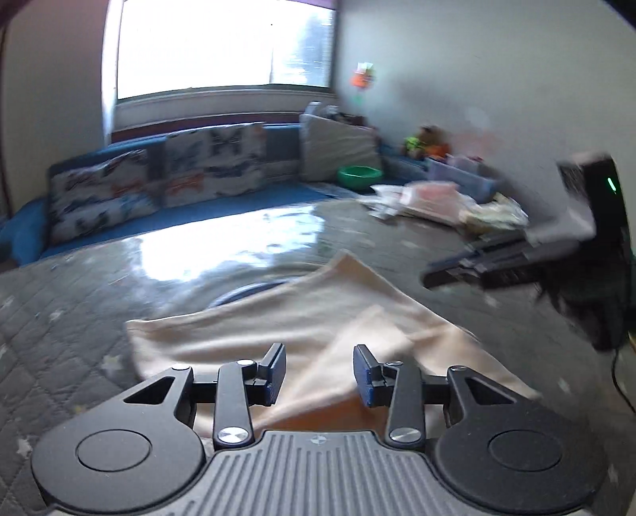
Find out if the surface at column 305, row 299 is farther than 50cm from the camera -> no
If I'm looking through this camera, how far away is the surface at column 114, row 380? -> 20.0cm
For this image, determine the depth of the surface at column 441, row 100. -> 164.2cm
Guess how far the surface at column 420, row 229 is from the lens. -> 50.7cm
